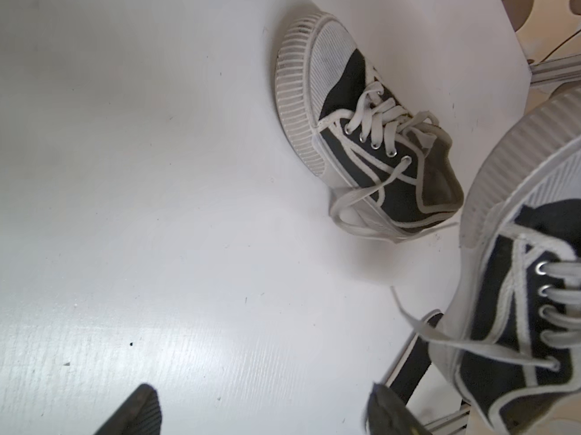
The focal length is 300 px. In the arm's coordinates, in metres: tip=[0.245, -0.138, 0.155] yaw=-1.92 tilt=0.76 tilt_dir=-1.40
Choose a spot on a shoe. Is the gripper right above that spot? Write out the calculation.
Shoe: at (574, 288)
Going straight down, the gripper lands at: (134, 291)
Offset right in the picture ≈ 0.209 m
Offset up in the picture ≈ 0.006 m
Picture right, in the arm's axes = (cos(yaw), sin(yaw)) = (cos(-1.92), sin(-1.92)) = (-0.342, -0.940)
Picture up, in the arm's axes = (-sin(yaw), cos(yaw)) = (0.940, -0.342)
Move = offset right × picture right + offset up × picture up = 0.209 × (-0.342, -0.940) + 0.006 × (0.940, -0.342) = (-0.066, -0.199) m
New position = tip + move = (0.245, -0.138) + (-0.066, -0.199) = (0.179, -0.337) m
Distance to move = √((-0.066)² + (-0.199)²) = 0.210 m
Lined up (within 0.02 m)? 0.210 ≥ 0.02, so no
